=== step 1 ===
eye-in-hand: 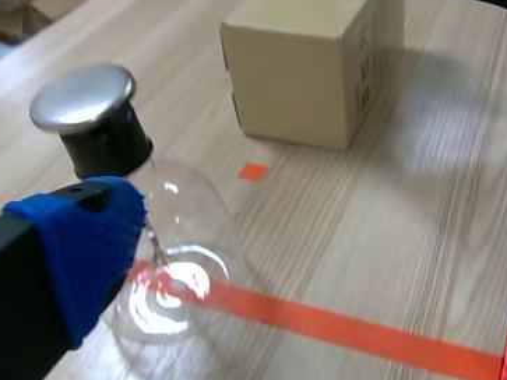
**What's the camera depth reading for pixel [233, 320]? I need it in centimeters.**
34.0cm

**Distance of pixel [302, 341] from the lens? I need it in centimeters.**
32.0cm

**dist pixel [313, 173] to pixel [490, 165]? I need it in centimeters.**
13.6cm

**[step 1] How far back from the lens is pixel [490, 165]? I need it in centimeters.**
39.8cm

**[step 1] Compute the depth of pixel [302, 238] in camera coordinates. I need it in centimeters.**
38.0cm

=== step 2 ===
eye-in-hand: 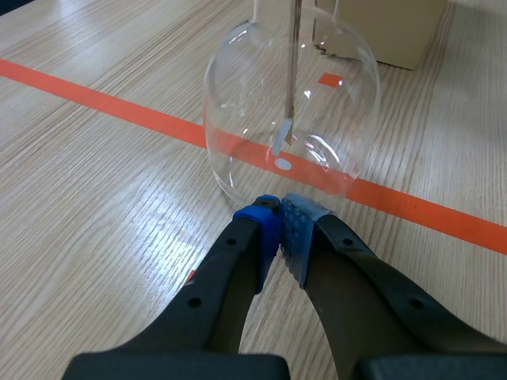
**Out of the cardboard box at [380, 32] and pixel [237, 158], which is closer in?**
pixel [237, 158]

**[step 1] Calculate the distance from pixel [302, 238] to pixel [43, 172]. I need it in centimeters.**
24.1cm

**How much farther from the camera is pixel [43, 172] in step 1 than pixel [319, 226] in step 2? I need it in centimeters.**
37.3cm

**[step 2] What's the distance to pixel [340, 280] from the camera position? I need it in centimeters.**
10.2cm

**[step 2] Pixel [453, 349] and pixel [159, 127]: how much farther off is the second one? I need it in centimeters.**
17.3cm

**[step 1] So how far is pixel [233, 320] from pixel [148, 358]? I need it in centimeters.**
5.4cm

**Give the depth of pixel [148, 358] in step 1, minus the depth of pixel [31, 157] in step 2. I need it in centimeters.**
11.3cm

